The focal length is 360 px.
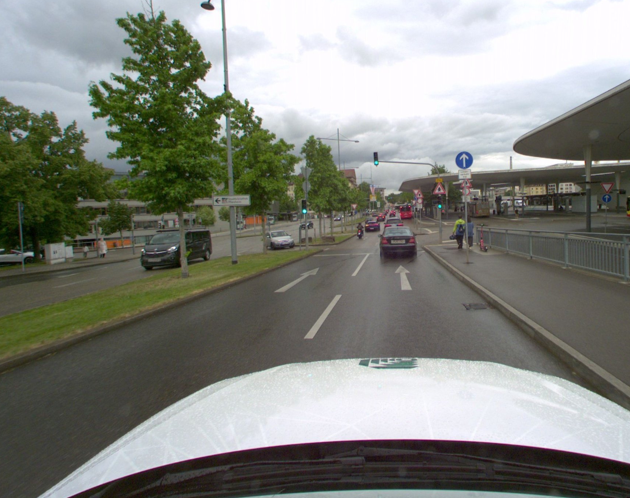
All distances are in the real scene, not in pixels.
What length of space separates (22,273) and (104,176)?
33.2 ft

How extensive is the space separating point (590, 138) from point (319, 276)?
21754 millimetres

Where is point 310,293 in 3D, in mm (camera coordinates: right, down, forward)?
(-18, 991, 8284)

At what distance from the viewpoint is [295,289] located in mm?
9088

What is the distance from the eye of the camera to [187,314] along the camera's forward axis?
703 cm

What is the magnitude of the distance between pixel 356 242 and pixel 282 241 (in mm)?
5627

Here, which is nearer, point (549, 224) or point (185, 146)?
point (185, 146)

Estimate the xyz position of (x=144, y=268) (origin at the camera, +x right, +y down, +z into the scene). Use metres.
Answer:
(-9.22, 0.98, 22.44)

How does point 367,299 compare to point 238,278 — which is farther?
point 238,278

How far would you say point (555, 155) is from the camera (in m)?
28.1

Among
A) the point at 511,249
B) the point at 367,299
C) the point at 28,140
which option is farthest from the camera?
the point at 28,140

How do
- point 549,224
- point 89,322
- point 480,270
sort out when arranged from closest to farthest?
point 89,322
point 480,270
point 549,224

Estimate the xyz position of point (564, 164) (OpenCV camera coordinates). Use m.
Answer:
(37.09, -12.20, 46.14)

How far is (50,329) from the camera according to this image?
246 inches

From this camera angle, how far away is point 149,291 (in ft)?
32.1

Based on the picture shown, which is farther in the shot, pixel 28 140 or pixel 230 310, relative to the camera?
pixel 28 140

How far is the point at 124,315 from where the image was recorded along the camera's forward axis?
678 centimetres

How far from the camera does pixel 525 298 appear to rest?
581cm

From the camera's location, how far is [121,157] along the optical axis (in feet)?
35.2

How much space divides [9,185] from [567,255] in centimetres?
2866

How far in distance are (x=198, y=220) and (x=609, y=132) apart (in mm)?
71349

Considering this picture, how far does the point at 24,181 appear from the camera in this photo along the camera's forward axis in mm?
24462

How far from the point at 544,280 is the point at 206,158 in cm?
898
